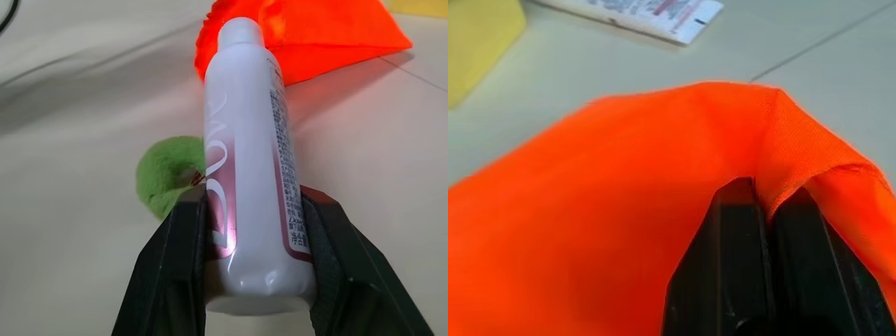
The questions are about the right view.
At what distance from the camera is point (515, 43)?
329mm

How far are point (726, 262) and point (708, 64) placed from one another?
23.8 centimetres

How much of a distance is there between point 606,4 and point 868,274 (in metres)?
0.305

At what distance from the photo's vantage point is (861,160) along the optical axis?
8.4 centimetres

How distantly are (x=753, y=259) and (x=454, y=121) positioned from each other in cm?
24.9

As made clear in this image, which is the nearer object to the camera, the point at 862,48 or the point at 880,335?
the point at 880,335

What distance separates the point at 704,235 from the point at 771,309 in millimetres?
16

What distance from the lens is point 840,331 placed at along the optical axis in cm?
5.7

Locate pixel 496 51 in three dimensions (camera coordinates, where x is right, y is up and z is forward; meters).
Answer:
(-0.117, 0.079, 0.310)

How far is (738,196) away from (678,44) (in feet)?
0.808

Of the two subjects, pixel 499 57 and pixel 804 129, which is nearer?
pixel 804 129

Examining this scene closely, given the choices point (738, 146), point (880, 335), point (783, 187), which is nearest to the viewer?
point (880, 335)

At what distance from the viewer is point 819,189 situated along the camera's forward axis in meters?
0.086

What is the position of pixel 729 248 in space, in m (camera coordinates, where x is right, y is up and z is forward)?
(0.009, -0.012, 0.068)

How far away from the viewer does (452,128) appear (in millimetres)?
266

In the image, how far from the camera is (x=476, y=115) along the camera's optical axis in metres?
0.273

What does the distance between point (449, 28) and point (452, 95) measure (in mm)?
39

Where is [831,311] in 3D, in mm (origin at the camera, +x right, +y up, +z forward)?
(22, -20, 59)

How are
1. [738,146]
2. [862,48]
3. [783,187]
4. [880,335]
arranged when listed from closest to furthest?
1. [880,335]
2. [783,187]
3. [738,146]
4. [862,48]

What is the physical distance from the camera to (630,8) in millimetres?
321

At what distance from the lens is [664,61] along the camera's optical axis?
0.296 m

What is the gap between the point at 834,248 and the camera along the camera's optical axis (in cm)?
6.7

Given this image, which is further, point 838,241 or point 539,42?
point 539,42
